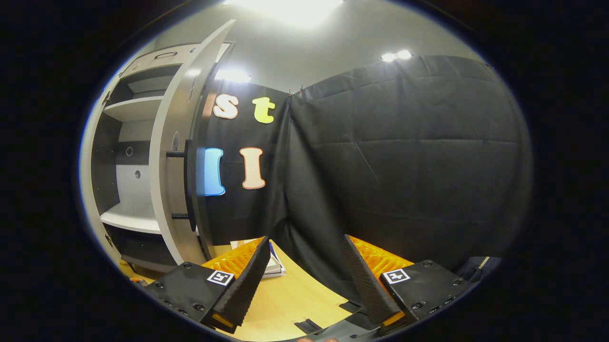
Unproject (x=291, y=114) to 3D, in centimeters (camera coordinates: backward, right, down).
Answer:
(-120.3, -12.4, -58.9)

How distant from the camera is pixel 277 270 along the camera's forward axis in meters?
0.538

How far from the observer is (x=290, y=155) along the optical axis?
3.713 ft

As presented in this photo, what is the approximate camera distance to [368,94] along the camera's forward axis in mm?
659

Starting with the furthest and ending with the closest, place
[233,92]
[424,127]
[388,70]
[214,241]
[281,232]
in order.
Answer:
[281,232] > [233,92] > [214,241] > [388,70] > [424,127]

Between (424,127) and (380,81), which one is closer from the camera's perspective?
(424,127)

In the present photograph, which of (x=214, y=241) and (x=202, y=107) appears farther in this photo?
(x=214, y=241)

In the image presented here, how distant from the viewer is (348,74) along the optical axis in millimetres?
764

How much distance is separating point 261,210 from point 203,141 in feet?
2.384

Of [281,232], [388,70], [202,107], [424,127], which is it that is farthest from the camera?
[281,232]

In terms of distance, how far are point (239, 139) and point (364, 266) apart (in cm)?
103.4

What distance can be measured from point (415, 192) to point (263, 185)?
3.069 feet

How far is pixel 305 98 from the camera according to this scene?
1080mm

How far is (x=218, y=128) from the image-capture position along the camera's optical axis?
80.8 centimetres

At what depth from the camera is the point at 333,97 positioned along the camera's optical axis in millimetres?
853

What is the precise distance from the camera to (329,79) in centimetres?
89.6

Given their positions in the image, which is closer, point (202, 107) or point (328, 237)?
point (202, 107)

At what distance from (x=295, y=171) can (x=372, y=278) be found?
1.015 m

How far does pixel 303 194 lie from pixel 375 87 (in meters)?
0.874

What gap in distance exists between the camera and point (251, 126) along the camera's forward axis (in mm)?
1001

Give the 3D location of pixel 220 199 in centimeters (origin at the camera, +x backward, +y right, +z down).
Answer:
(-79.8, -52.1, 17.3)

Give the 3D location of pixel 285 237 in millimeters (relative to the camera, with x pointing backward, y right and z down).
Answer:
(-1114, -166, 577)

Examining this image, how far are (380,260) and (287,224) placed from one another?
1118 mm
